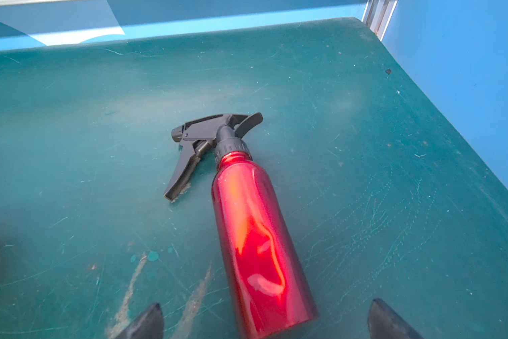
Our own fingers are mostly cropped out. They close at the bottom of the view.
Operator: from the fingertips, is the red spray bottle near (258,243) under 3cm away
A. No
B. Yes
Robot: A
